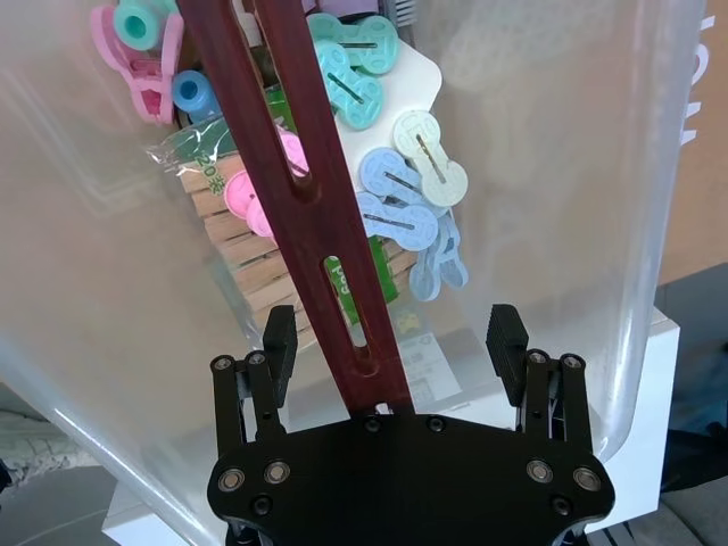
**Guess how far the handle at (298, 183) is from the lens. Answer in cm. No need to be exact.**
About 9 cm from the camera.

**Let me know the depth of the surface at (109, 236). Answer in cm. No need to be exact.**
The depth is 26 cm.

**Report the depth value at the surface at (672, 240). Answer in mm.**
Close to 346 mm.

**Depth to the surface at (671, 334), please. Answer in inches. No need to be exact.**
Estimated at 14 in.

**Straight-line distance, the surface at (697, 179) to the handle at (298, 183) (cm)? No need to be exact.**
Roughly 35 cm.

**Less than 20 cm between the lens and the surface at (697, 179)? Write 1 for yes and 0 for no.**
0

